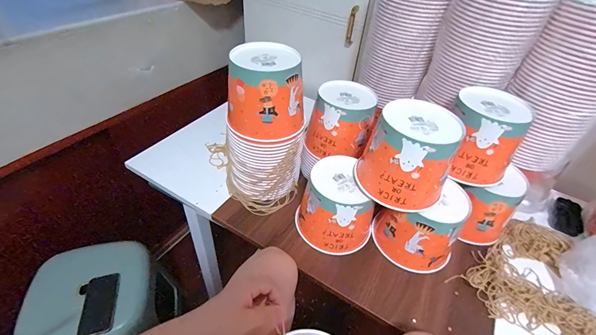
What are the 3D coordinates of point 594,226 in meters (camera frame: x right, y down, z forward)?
(0.646, 0.128, 0.641)

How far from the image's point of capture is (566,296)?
1.809ft

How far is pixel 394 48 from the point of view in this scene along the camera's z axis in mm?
692

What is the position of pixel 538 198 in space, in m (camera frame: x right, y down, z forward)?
(0.537, 0.070, 0.656)

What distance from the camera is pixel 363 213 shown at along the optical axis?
1.774ft

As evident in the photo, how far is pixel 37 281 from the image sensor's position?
827 millimetres

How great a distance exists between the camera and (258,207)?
2.164 feet

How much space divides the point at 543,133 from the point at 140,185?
1100 millimetres

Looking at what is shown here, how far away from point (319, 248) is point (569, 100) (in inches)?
21.93

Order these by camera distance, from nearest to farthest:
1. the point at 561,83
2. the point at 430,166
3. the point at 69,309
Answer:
the point at 430,166 → the point at 561,83 → the point at 69,309

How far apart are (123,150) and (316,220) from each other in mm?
697

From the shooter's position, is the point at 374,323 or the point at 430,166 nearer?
the point at 430,166

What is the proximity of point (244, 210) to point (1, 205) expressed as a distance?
63.7 cm

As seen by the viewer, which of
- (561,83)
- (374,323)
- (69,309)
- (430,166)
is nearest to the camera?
(430,166)

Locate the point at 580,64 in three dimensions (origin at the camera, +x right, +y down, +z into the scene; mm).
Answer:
(511, -186, 532)

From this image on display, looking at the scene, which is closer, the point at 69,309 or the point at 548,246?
the point at 548,246

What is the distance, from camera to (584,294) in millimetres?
521

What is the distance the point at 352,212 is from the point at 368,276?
0.137m

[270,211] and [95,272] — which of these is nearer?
[270,211]

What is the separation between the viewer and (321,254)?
58.6 cm

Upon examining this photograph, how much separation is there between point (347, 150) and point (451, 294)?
1.114 ft

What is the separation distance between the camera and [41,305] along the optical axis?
0.818 metres

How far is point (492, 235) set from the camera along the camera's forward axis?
628 millimetres
